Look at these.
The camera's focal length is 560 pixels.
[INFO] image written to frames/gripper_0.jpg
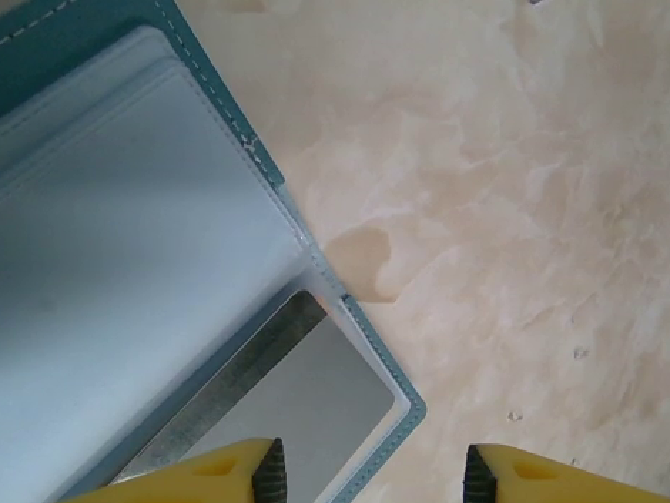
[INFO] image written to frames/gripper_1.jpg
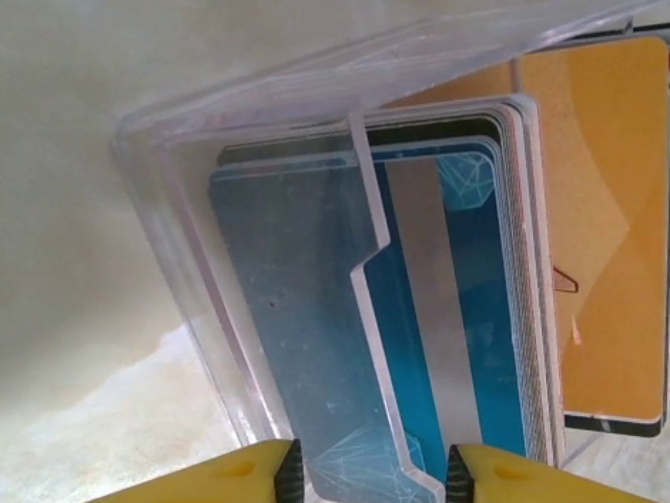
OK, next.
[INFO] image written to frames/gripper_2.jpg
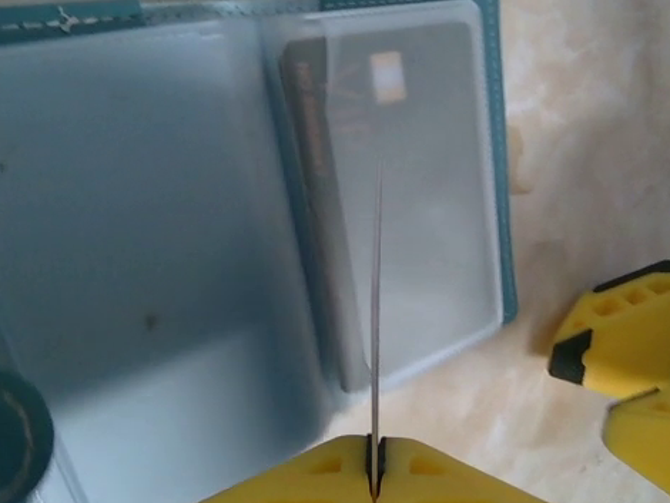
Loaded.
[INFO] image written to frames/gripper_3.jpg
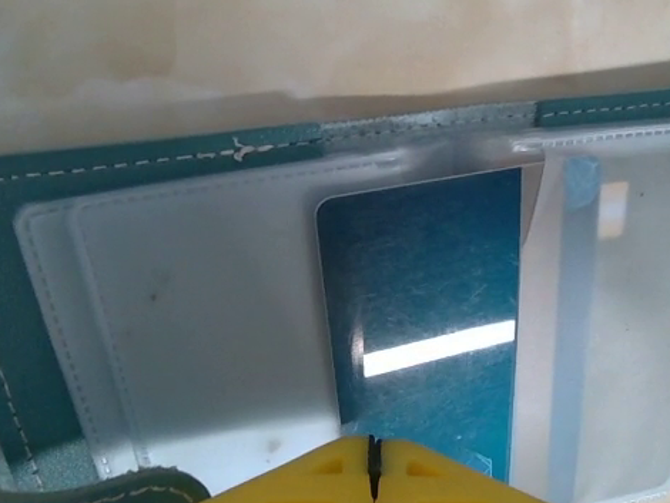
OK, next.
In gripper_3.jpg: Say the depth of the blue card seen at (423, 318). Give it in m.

0.100 meters

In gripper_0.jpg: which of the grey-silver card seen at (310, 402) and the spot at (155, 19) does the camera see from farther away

the grey-silver card seen at (310, 402)

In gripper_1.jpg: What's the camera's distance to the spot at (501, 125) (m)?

0.087 meters

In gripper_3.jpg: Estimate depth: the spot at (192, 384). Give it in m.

0.096 meters

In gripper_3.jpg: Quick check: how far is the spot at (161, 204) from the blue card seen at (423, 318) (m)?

0.048 meters

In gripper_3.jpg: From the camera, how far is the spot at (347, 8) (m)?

0.093 meters

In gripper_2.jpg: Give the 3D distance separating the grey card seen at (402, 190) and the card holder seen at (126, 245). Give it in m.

0.066 meters

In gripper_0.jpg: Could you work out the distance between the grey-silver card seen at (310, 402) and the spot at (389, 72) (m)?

0.095 meters

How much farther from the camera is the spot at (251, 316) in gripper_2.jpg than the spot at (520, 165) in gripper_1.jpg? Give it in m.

0.032 meters

